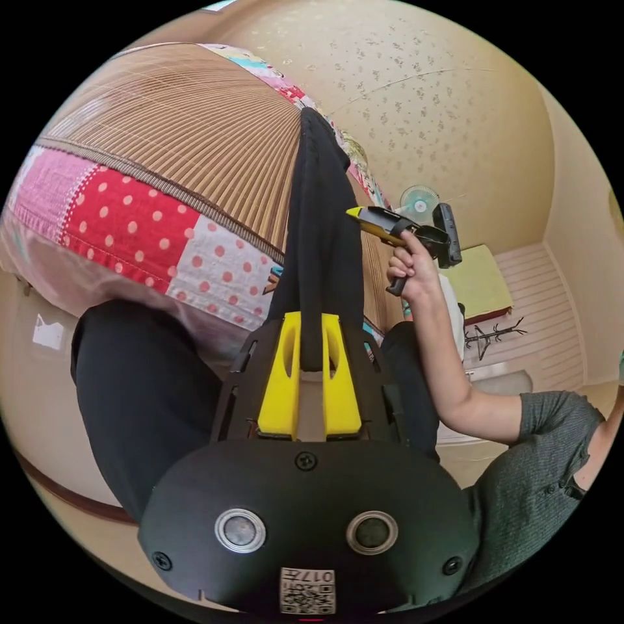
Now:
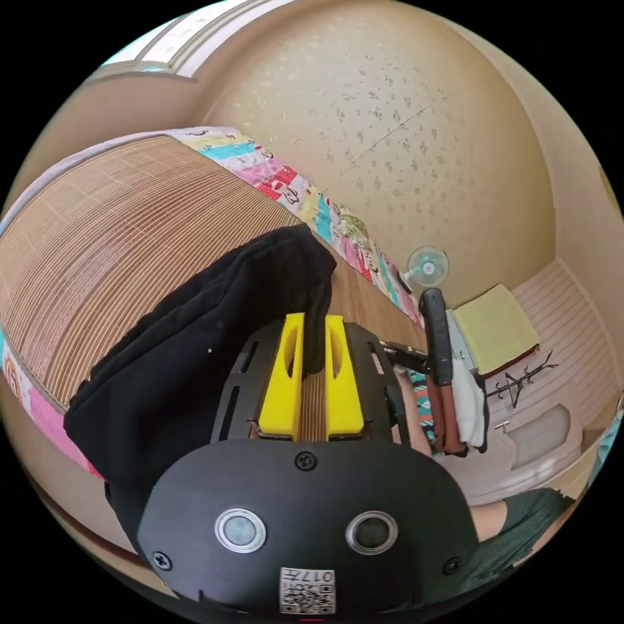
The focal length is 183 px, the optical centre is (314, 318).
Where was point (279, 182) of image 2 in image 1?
[291, 94]
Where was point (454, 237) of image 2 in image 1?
[449, 186]
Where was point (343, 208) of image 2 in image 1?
[346, 134]
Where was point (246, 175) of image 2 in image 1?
[265, 82]
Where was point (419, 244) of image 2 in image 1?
[414, 184]
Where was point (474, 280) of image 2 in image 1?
[460, 232]
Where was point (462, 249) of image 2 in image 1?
[454, 200]
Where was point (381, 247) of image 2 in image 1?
[377, 178]
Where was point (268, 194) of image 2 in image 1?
[285, 99]
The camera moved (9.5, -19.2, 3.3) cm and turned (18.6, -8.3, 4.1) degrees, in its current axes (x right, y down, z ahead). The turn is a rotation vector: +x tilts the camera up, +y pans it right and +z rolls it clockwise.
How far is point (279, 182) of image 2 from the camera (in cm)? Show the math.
Match in image 1: (291, 94)
Lens distortion: too large to triangulate
Depth by eye ≈ 80.0 cm
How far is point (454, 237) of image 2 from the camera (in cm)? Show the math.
Match in image 1: (449, 186)
Lens distortion: too large to triangulate
Depth by eye ≈ 138.3 cm
